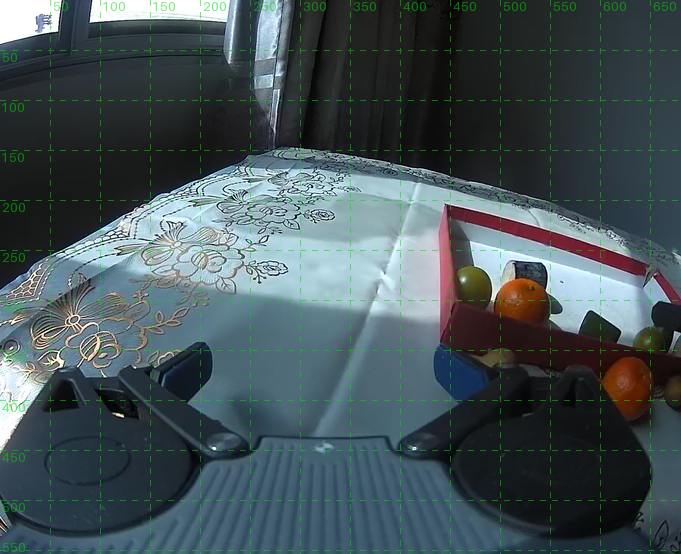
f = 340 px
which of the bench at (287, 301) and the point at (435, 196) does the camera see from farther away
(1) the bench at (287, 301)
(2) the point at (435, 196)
(2) the point at (435, 196)
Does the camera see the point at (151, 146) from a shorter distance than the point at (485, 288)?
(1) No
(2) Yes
(1) No
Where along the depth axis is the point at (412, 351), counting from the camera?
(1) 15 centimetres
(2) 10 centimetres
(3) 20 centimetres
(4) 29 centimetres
(3) 20 centimetres
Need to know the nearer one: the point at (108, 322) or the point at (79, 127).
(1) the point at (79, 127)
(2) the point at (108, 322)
(2) the point at (108, 322)
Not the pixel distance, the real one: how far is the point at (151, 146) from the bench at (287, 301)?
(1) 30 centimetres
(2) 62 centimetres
(2) 62 centimetres
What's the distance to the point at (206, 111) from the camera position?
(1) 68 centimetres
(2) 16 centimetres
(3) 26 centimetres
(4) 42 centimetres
(1) 68 centimetres
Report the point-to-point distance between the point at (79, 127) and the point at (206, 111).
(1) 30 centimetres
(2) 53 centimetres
(1) 30 centimetres
